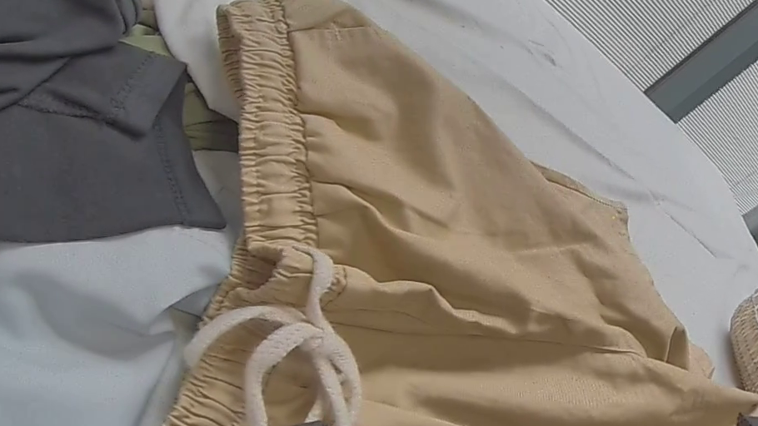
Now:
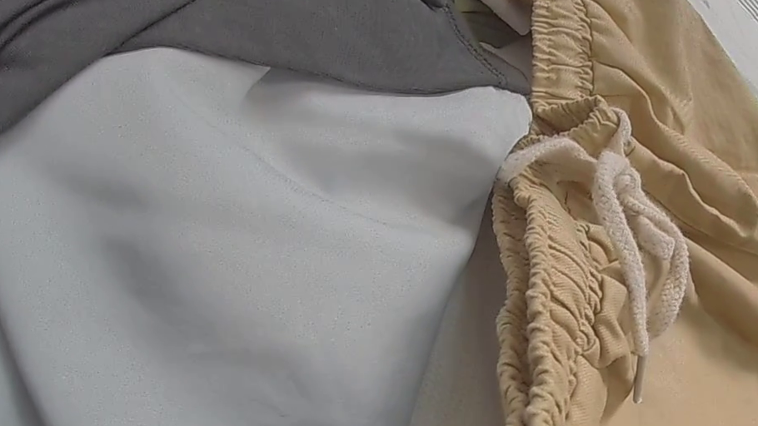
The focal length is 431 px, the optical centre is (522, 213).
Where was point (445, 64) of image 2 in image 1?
[130, 205]
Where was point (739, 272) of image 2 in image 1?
[492, 374]
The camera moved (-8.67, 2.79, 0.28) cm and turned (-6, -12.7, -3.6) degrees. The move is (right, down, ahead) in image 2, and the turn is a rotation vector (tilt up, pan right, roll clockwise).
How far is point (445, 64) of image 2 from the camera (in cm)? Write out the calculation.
Same point in image 1: (130, 205)
Lens distortion: too large to triangulate
Depth: about 14.7 cm
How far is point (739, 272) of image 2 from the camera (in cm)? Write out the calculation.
Same point in image 1: (492, 374)
Lens distortion: too large to triangulate
Depth: about 21.2 cm
